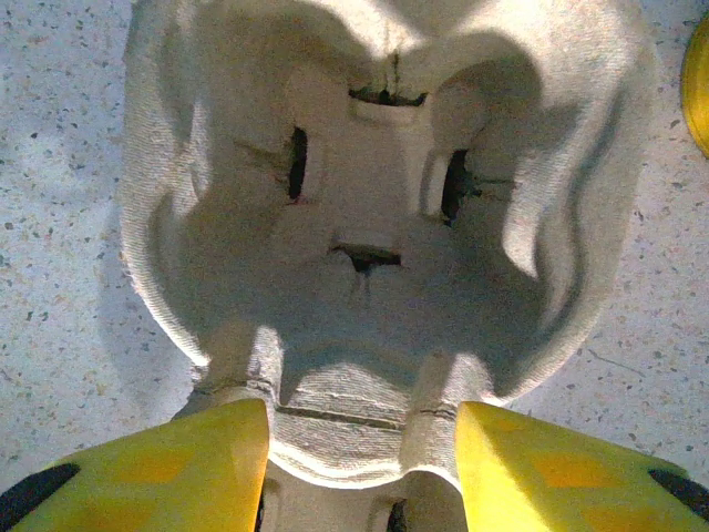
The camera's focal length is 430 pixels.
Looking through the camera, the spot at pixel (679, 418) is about 18.7 centimetres away.
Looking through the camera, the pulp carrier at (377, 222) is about 12.8 centimetres away.
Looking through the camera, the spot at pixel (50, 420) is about 18.9 centimetres away.
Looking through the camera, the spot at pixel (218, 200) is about 10.1 centimetres away.
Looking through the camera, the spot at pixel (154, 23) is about 8.1 centimetres away.
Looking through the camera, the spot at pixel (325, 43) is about 10.7 centimetres away.
